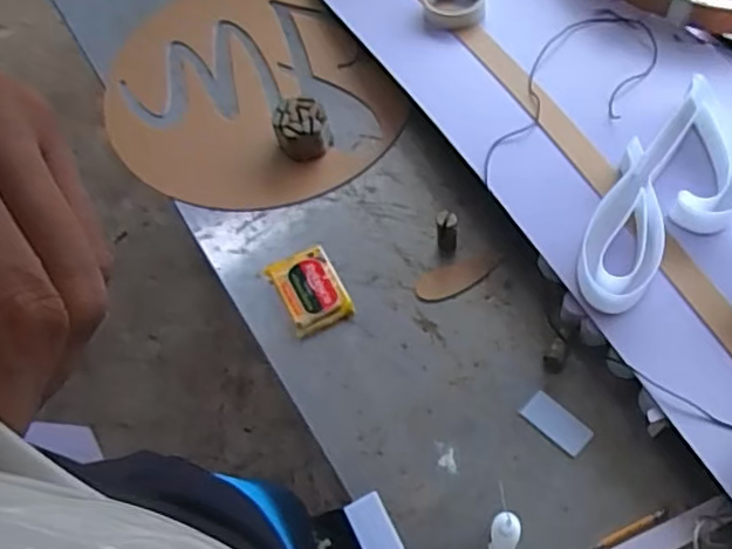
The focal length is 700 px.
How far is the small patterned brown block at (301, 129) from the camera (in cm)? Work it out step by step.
Edges: (301, 96), (301, 162)
Real span: about 8.9 cm
Apparent span = 162 - 96 = 66 px
Distance from the camera = focal length * real span / apparent span = 700 * 8.9 / 66 = 94.4 cm
